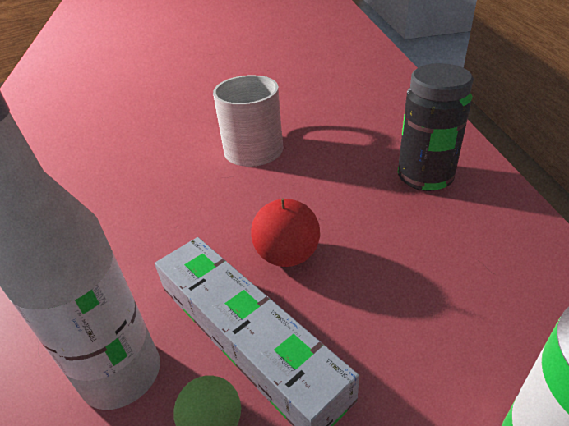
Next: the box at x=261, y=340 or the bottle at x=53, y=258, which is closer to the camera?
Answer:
the bottle
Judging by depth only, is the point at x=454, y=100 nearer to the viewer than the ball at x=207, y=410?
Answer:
nope
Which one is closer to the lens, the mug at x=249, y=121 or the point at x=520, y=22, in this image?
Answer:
the mug at x=249, y=121
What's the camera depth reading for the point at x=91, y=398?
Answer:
31.4 cm
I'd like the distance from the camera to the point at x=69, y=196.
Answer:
24.7 cm
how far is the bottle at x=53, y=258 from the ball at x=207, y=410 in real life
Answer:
12.7 cm
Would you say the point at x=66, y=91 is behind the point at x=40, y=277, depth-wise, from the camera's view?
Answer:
yep
